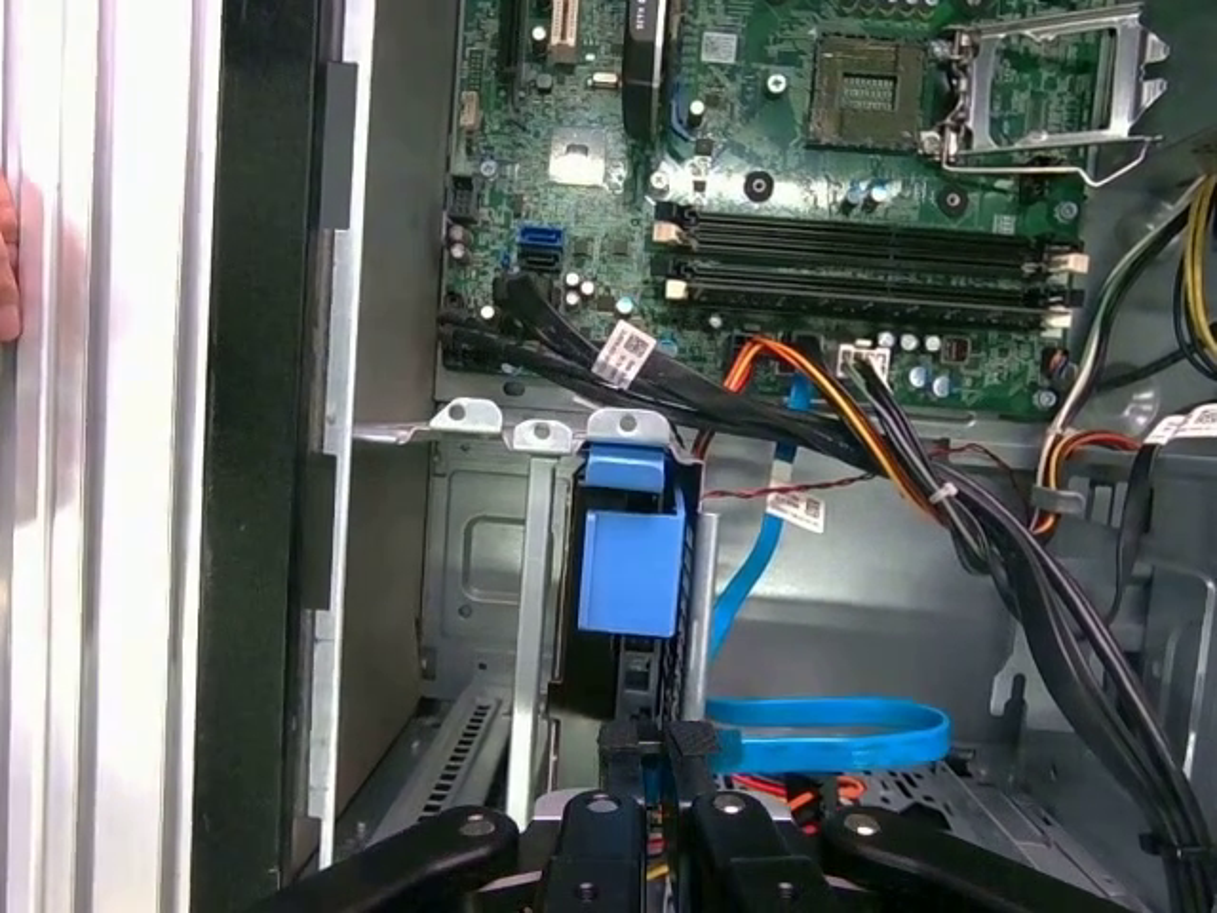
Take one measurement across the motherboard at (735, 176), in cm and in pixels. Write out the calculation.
Real size ≈ 24.4 cm
Endpoints: (452, 147), (1082, 212)
Size in pixels = √((1082 - 452)² + (212 - 147)²) = 633 px
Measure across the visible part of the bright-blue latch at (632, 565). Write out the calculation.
Real size ≈ 4.0 cm
Endpoints: (630, 633), (638, 445)
Size in pixels = √((638 - 630)² + (633 - 445)²) = 188 px
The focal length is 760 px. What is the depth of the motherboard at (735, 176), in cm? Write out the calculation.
Depth = focal length · real size / size in pixels = 760 · 24.4 / 633 = 29.3 cm
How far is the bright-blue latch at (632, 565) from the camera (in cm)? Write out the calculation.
Depth = focal length · real size / size in pixels = 760 · 4.0 / 188 = 16.2 cm
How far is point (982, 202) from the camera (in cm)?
29.0
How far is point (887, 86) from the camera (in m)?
0.29
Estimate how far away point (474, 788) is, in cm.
23.6
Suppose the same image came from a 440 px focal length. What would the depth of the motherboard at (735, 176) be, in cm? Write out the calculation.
Depth = focal length · real size / size in pixels = 440 · 24.4 / 633 = 17.0 cm
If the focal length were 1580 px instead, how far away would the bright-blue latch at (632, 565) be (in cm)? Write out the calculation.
Depth = focal length · real size / size in pixels = 1580 · 4.0 / 188 = 33.6 cm
